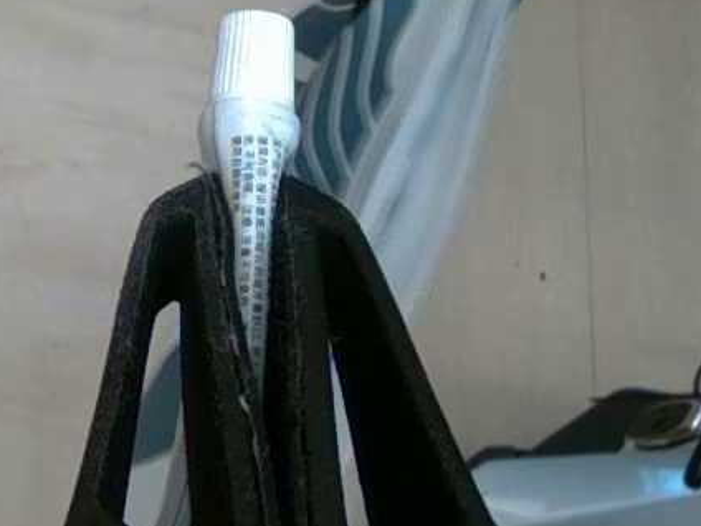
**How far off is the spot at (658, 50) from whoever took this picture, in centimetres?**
130.7 centimetres

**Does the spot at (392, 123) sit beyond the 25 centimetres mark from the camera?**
no

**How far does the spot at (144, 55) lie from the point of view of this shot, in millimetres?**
312 millimetres

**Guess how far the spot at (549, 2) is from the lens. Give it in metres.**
1.310 metres

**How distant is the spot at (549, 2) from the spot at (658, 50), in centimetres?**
13.3 centimetres

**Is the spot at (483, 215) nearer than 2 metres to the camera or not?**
yes

